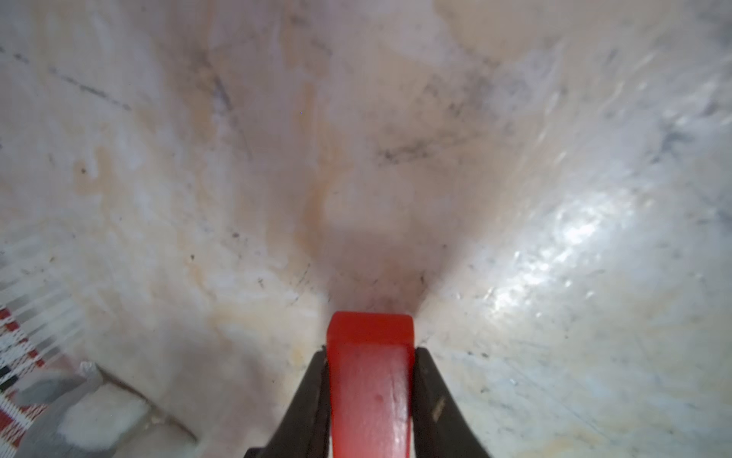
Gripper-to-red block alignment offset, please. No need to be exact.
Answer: right: 0 cm / up: 2 cm
